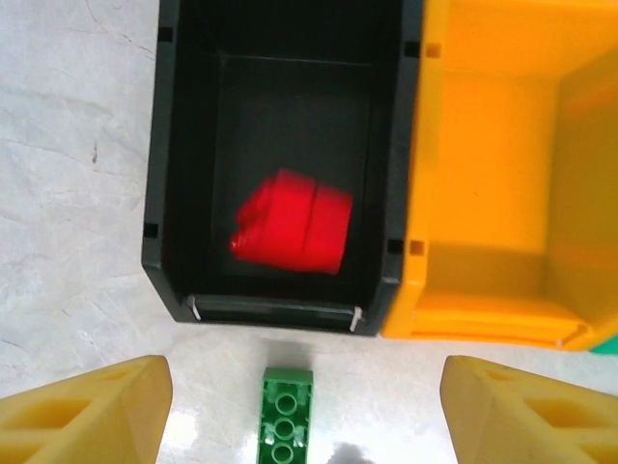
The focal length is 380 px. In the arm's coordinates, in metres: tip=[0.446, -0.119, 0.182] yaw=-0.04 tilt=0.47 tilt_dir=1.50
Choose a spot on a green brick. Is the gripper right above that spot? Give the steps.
Green brick: pixel (287, 417)
Going straight down, the gripper lands at: (302, 299)
Offset right in the image ≈ -0.009 m
Offset up in the image ≈ -0.077 m
Image right, in the arm's axes = (cos(yaw), sin(yaw)) = (cos(-0.04), sin(-0.04)) = (0.999, -0.040)
Image up, in the arm's axes = (-sin(yaw), cos(yaw)) = (0.040, 0.999)
Move = offset right · image right + offset up · image up = -0.009 · (0.999, -0.040) + (-0.077) · (0.040, 0.999) = (-0.012, -0.077) m
Goal = tip + move = (0.446, -0.119) + (-0.012, -0.077) = (0.434, -0.196) m
Length of the move = √((-0.012)² + (-0.077)²) = 0.078 m
Lined up (within 0.02 m)? 0.078 ≥ 0.02, so no
